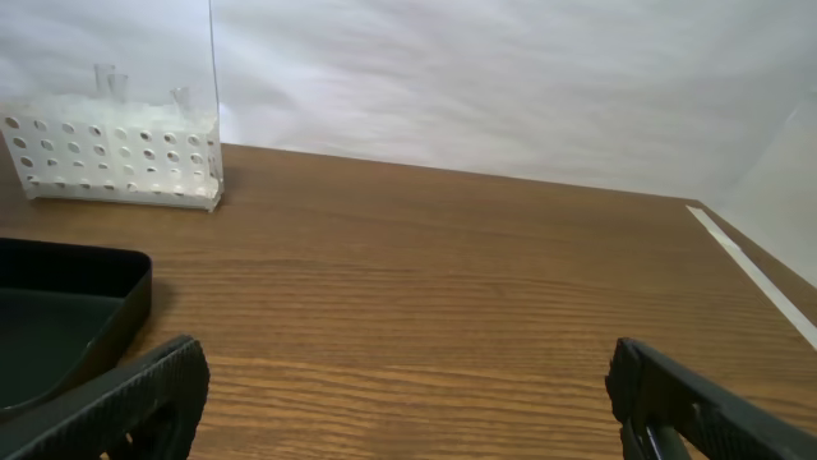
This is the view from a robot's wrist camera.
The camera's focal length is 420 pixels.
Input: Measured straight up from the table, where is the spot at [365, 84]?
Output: 111 millimeters
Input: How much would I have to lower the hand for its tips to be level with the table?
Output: 175 millimeters
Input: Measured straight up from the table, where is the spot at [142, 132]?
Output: 83 millimeters
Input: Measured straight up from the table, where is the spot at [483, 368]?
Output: 0 millimeters
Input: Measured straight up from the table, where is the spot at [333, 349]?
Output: 0 millimeters
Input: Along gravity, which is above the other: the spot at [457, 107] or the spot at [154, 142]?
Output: the spot at [457, 107]
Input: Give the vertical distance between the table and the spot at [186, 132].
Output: 87 millimeters
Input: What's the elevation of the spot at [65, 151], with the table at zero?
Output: 56 millimeters
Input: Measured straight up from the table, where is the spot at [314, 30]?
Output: 169 millimeters
